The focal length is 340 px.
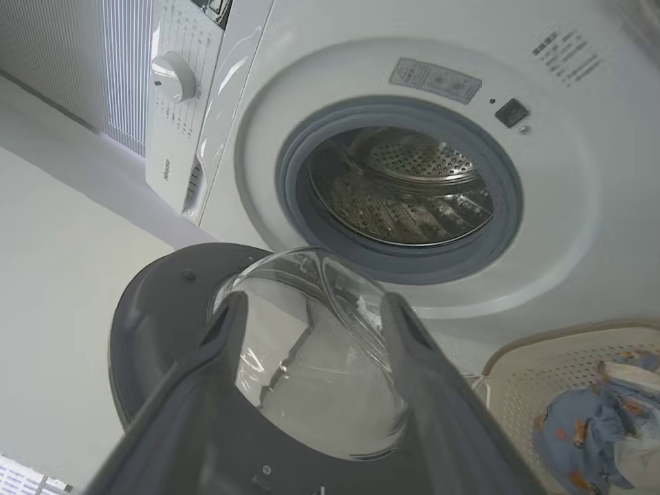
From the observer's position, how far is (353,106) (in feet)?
1.202

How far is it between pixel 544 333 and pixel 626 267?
177mm

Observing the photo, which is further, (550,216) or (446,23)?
(550,216)

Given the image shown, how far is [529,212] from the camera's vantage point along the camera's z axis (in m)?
0.408

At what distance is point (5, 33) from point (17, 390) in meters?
1.543

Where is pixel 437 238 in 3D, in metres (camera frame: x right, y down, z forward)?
(0.168, -0.014, 0.547)

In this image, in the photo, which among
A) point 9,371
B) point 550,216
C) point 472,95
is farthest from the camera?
point 9,371

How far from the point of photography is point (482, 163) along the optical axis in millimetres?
374

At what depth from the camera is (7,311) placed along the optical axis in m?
1.007

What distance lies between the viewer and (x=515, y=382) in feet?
1.930

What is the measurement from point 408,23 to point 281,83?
14.7cm

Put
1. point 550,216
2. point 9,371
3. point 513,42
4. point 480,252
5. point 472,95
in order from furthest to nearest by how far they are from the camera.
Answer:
point 9,371, point 480,252, point 550,216, point 472,95, point 513,42

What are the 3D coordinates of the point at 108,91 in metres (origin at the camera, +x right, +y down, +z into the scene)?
(-0.998, -0.704, 1.446)

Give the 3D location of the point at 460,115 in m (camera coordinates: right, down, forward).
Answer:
(0.129, -0.130, 0.343)

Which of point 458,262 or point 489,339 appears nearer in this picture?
point 458,262

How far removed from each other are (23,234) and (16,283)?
16.1 cm

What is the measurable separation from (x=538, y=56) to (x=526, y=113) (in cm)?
6.1

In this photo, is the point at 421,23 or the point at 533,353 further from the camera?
the point at 533,353

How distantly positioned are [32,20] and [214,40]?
5.280 feet

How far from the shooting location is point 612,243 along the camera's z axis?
379mm

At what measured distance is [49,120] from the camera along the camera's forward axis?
160.5 cm

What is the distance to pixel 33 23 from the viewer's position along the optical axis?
127.3 cm

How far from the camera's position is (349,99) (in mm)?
363
